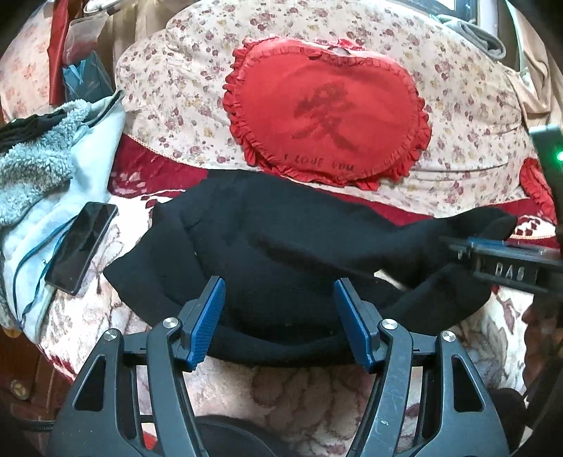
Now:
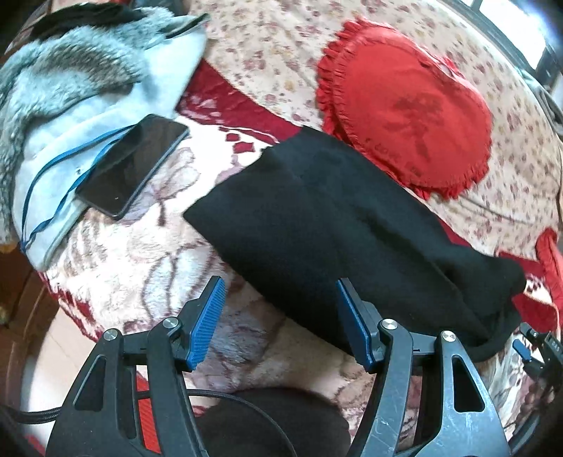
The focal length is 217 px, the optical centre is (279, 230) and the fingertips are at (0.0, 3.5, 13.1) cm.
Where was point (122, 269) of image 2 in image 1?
[82, 331]
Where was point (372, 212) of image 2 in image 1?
[269, 231]
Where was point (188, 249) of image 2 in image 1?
[117, 308]
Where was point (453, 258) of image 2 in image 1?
[394, 246]
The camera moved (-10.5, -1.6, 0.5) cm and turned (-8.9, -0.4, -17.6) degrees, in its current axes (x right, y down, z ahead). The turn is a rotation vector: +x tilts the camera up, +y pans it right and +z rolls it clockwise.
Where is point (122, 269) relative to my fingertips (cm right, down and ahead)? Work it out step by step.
Match in image 1: (82, 331)
Lens distortion: too large to triangulate
Estimated depth ≈ 15.4 cm
Right of the camera ≈ -13.9 cm
Down from the camera ≈ 3.5 cm
From the fingertips = (right, down, depth) - fingertips = (-13.9, 3.5, 15.4) - (0.0, 3.5, 13.1) = (-13.9, 0.0, 2.3) cm
If I closed now, would that point be between the fingertips? no
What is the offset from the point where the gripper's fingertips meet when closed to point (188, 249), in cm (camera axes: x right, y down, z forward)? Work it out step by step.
Match in image 1: (117, 308)
Lens distortion: too large to triangulate
Estimated depth ≈ 17.1 cm
Right of the camera ≈ -7.6 cm
Down from the camera ≈ 1.6 cm
From the fingertips = (right, down, depth) - fingertips = (-7.6, 1.6, 17.1) - (0.0, 3.5, 13.1) = (-7.6, -1.9, 4.0) cm
If I closed now, would that point be between the fingertips? no
